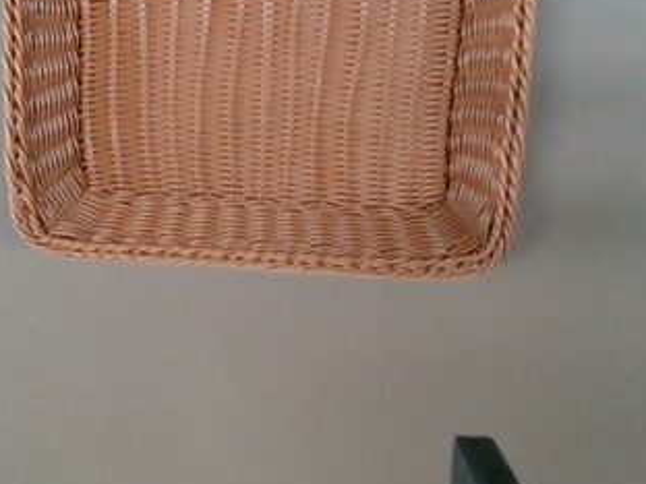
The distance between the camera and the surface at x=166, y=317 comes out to 62.8 cm.
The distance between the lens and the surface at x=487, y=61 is 54.1 cm.
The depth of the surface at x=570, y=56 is 58.4 cm.
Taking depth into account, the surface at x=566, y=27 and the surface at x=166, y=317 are 36.9 cm apart.
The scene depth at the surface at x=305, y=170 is 59.7 cm.
